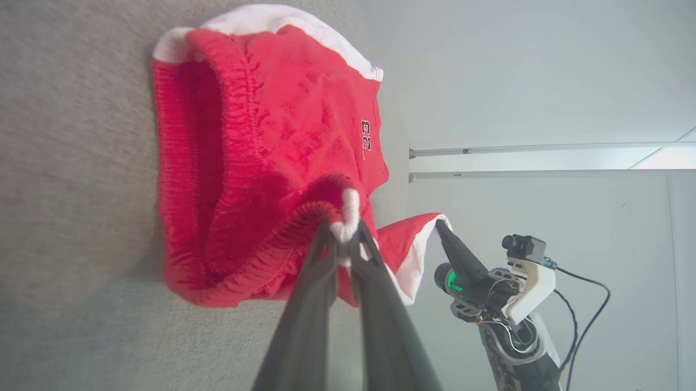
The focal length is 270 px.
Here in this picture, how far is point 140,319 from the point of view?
0.382 feet

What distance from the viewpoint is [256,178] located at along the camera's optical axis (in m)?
0.124

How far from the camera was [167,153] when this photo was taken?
11.6 centimetres

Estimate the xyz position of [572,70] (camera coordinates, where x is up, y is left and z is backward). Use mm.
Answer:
(327, -618, -717)

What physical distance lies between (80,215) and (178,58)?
0.072m

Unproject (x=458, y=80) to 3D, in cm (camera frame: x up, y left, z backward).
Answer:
(34.0, -34.6, -83.6)

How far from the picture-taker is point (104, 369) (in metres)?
0.106

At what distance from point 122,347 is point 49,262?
5.1 centimetres

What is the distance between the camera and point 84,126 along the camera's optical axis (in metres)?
0.090

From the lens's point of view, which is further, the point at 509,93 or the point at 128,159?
the point at 509,93

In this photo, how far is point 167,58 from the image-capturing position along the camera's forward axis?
0.111 metres

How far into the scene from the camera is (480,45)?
695mm

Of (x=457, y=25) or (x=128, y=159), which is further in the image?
(x=457, y=25)

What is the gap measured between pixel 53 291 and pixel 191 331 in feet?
0.231

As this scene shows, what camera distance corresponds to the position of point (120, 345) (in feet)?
0.361

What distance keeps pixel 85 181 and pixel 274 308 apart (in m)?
0.153

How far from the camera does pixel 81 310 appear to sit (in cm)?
9.6

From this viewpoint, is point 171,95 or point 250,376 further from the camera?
point 250,376

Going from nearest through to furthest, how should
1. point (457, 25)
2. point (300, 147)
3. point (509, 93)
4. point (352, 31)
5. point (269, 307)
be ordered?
point (300, 147) → point (269, 307) → point (352, 31) → point (457, 25) → point (509, 93)

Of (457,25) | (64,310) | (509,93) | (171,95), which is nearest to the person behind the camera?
(64,310)

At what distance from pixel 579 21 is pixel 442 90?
382 millimetres

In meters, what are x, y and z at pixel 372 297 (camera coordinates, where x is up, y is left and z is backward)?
(-0.028, -0.006, -0.069)

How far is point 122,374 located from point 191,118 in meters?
0.117
